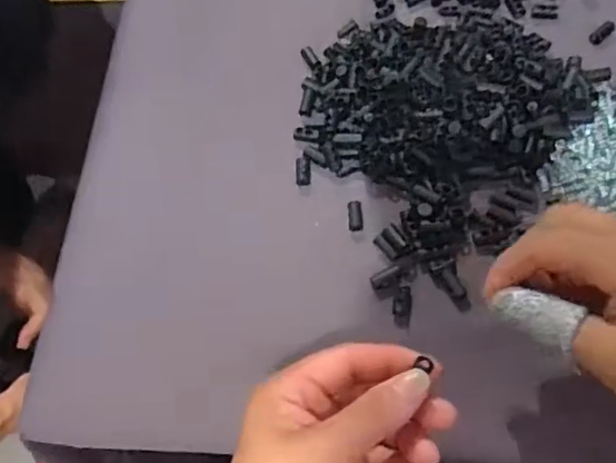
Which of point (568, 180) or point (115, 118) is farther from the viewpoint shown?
point (115, 118)

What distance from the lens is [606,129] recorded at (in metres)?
0.40

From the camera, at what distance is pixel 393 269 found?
0.39m

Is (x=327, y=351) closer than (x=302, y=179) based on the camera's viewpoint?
Yes

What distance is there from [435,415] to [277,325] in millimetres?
132

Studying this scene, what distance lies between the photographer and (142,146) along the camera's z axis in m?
0.47

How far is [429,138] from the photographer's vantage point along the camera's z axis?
0.41 meters

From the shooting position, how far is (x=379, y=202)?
41.1 cm

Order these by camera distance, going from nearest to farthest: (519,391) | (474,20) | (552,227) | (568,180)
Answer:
(552,227) → (519,391) → (568,180) → (474,20)

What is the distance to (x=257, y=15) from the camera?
507 millimetres

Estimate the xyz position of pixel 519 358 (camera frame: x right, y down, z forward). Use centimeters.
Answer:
(11.7, 7.0, 35.4)

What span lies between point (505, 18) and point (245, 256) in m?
0.26

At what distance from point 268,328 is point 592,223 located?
201mm

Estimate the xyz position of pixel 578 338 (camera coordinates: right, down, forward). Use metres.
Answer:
(0.115, 0.046, 0.273)

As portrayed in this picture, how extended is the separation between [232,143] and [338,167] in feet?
0.28

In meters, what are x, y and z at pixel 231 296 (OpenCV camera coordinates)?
(-0.048, 0.041, 0.408)

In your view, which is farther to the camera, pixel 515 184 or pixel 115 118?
pixel 115 118

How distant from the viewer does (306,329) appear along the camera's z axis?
1.299 feet

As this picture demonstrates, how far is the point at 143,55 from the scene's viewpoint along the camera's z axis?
493mm

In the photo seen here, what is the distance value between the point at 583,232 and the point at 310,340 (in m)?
0.17

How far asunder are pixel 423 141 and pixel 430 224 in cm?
5.9

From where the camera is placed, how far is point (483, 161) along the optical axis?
1.341 ft

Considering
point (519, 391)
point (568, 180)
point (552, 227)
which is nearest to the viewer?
point (552, 227)
